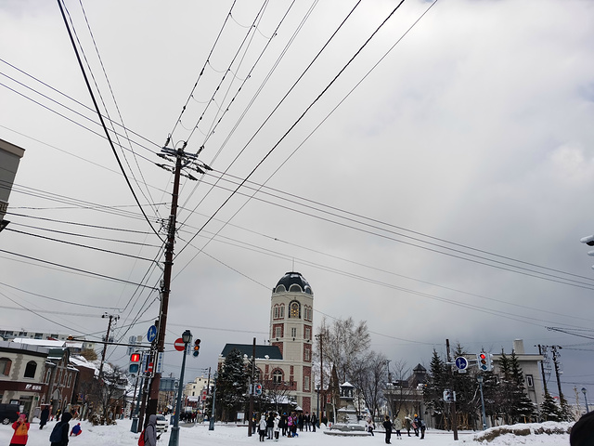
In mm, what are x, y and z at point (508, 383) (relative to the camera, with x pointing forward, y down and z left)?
(49312, 18891, -24914)

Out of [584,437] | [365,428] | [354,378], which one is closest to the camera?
[584,437]

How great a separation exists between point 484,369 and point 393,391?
4948 cm

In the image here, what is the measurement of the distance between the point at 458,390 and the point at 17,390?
4762cm

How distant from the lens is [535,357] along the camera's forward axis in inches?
2347

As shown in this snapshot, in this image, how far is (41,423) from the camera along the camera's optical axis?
29281 millimetres

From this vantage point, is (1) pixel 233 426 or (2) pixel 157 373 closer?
(2) pixel 157 373

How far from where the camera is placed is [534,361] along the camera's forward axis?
59750 millimetres

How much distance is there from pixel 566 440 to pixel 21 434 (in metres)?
21.8

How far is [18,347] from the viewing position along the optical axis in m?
43.0

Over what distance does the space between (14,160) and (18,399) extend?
2838 cm

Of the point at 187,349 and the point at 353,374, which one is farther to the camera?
the point at 353,374

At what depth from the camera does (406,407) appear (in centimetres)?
6650

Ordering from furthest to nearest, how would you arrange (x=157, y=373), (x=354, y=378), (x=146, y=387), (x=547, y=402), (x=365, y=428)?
(x=354, y=378)
(x=547, y=402)
(x=365, y=428)
(x=146, y=387)
(x=157, y=373)

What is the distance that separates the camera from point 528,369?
196 feet

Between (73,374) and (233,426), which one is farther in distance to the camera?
(73,374)

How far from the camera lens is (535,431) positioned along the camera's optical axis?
806 inches

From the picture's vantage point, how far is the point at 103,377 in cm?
5984

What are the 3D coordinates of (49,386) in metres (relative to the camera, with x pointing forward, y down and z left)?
(50.84, 19.82, 30.09)

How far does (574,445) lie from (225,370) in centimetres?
6626

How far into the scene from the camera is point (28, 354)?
142 feet

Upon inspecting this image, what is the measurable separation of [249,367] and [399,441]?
46677 mm

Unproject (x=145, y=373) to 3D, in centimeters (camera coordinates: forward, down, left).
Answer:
(2275, 821, 826)
